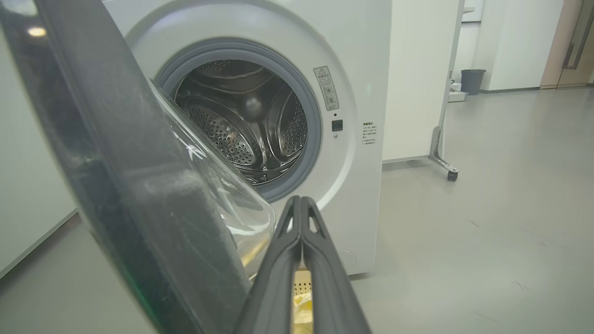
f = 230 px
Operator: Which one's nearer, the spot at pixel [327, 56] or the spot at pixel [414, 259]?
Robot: the spot at pixel [327, 56]
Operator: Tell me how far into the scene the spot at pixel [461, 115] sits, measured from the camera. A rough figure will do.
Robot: 2140 millimetres
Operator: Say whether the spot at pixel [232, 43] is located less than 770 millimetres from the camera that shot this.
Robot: yes
